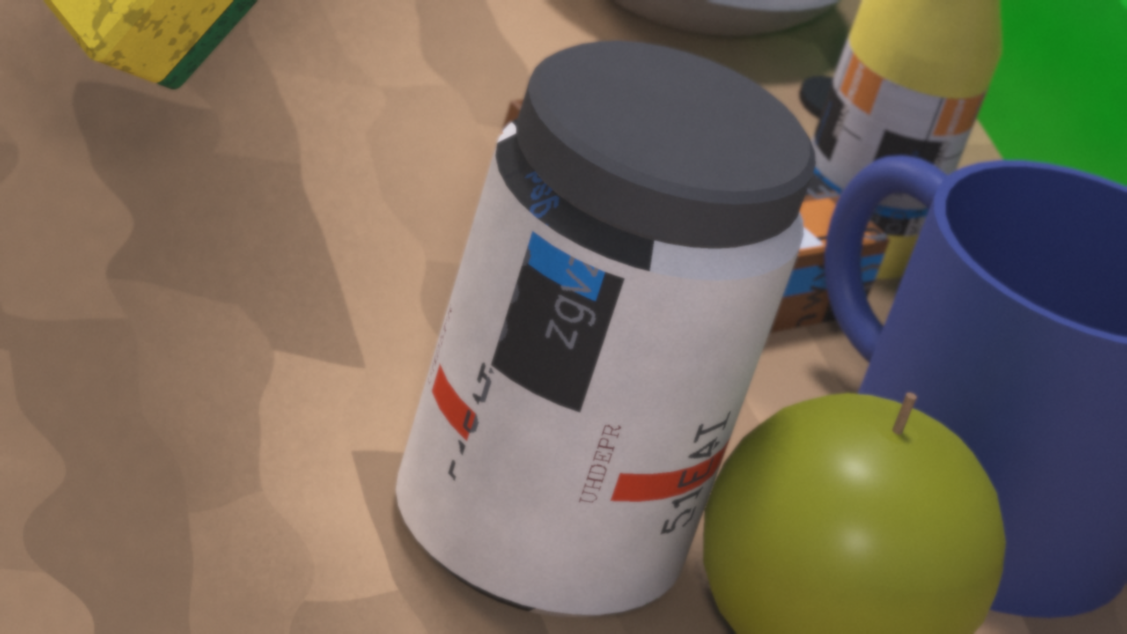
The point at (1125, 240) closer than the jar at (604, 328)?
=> no
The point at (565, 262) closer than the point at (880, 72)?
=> yes
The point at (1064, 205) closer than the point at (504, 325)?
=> no
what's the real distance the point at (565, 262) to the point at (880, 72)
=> ~22.4 cm
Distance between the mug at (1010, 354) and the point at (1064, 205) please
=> ~7.8 cm
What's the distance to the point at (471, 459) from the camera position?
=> ~70.2 cm
